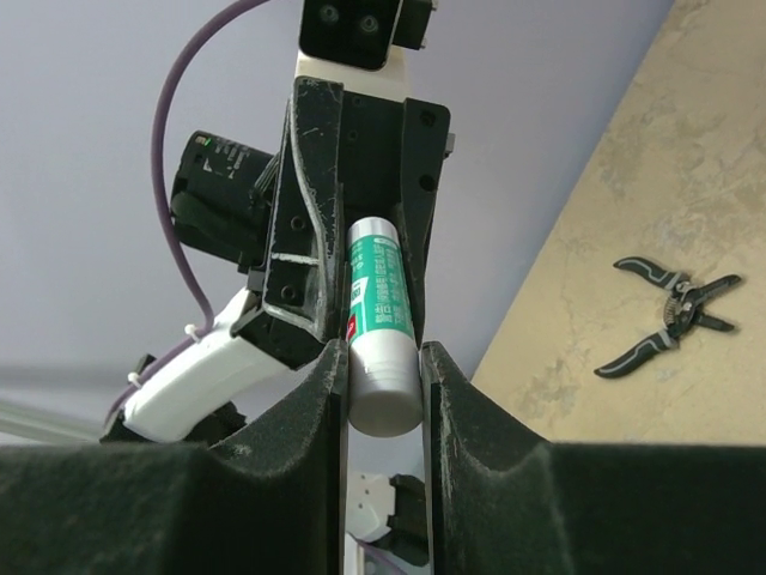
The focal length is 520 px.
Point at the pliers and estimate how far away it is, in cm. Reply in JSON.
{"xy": [685, 314], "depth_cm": 45.9}
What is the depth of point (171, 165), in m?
0.72
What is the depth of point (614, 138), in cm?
67.7
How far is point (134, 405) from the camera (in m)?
0.45
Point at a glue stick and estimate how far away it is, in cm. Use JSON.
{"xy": [385, 392], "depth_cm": 11.8}
